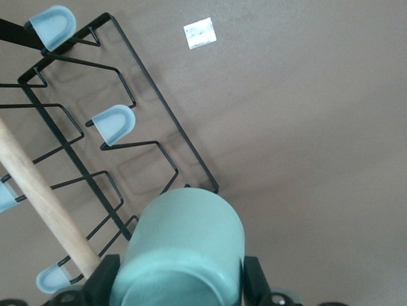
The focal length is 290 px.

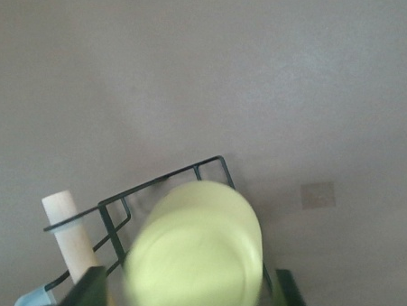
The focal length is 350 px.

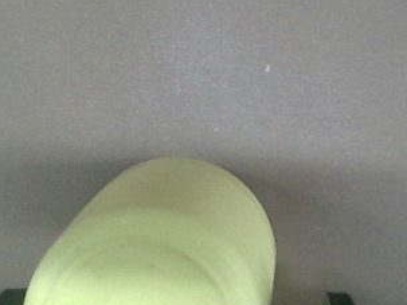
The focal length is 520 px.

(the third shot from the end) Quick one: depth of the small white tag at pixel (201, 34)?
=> 0.308 m
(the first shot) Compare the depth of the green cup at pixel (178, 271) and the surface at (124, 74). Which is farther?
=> the surface at (124, 74)
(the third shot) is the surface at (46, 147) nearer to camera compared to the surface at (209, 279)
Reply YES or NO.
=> NO
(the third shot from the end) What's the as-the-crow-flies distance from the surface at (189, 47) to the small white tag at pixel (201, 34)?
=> 0.018 m
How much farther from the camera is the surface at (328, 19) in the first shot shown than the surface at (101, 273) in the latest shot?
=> 0.178 m
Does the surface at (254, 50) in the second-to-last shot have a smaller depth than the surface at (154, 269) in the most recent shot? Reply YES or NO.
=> NO
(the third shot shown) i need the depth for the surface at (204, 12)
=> 0.201 m
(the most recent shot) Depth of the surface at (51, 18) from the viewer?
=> 0.203 m
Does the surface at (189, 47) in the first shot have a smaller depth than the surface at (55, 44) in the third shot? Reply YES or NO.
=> NO
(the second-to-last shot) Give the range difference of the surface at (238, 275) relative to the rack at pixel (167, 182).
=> -0.182 m
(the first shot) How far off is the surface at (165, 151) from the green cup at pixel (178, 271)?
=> 0.222 m
